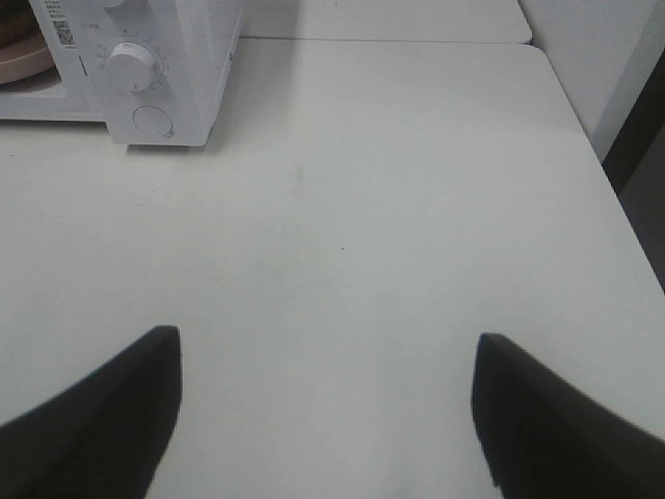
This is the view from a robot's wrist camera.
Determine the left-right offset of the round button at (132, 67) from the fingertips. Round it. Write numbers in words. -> sixteen centimetres to the left
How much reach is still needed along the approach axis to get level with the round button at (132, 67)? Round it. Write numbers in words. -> thirty-five centimetres
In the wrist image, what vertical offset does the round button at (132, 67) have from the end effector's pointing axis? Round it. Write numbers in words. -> four centimetres up
